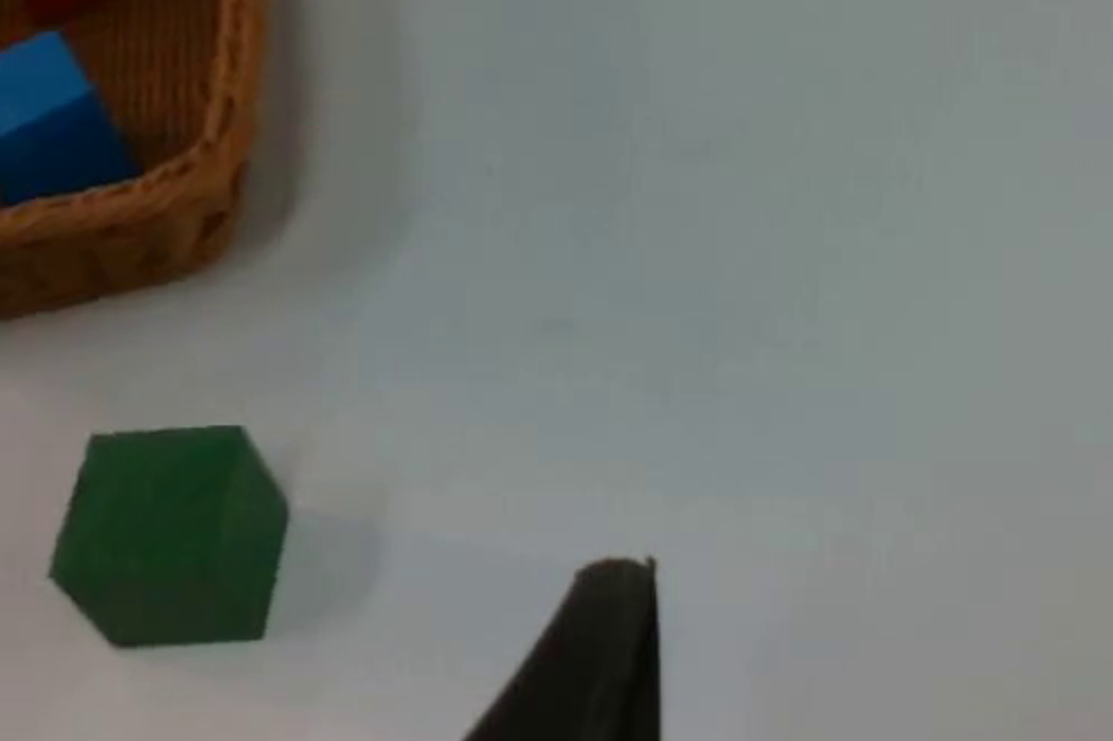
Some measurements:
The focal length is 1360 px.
**Question:** How broad is the green cube located at column 171, row 538? Give it in inches. Digits only.
**Answer:** 2.7

**Question:** Which of the green cube located at column 171, row 538 and the blue cube located at column 61, row 146 is at the greater distance from the camera?
**Answer:** blue cube

